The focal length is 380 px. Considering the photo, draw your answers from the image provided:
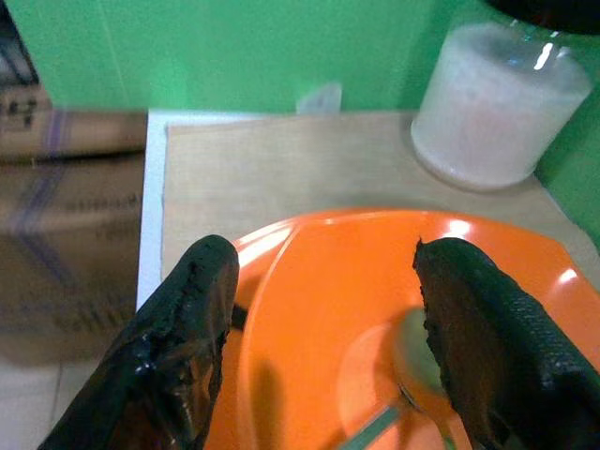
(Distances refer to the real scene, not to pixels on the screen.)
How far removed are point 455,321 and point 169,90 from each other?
12.34 inches

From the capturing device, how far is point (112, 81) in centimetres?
31.8

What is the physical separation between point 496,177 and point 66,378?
0.922 m

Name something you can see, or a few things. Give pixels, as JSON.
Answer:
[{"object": "orange bowl", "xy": [376, 310]}]

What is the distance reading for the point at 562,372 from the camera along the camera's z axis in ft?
0.187

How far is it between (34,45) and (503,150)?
0.359 m

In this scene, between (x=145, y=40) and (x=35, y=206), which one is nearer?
(x=145, y=40)

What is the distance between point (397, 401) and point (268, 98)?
25.5 centimetres

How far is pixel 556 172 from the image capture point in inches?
11.34

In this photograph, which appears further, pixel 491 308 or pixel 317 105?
pixel 317 105

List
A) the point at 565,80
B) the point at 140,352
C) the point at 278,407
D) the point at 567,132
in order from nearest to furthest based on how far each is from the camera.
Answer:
the point at 140,352 → the point at 278,407 → the point at 565,80 → the point at 567,132

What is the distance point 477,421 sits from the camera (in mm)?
71

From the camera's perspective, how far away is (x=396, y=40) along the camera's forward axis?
0.989 ft

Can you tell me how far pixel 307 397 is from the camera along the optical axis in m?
0.190

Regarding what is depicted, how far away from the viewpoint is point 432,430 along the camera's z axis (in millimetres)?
191

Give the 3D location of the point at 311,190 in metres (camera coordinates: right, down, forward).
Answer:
(0.010, -0.023, 0.304)

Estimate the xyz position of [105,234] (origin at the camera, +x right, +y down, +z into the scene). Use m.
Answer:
(-0.254, 0.019, 0.499)

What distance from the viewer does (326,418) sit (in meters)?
0.191
